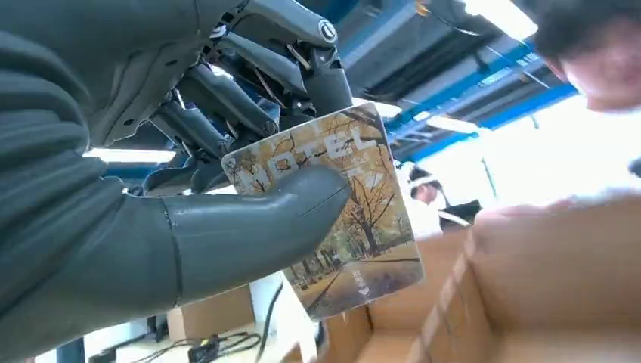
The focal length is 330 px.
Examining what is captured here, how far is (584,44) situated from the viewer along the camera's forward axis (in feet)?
1.824

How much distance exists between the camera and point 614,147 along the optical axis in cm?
56.9

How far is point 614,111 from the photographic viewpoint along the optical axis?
0.583 metres

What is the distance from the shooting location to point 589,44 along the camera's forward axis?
553 mm

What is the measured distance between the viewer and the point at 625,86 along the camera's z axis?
1.817ft

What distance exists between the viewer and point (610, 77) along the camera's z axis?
1.831 ft

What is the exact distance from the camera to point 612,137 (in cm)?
57.5

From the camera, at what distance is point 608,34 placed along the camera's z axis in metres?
0.535
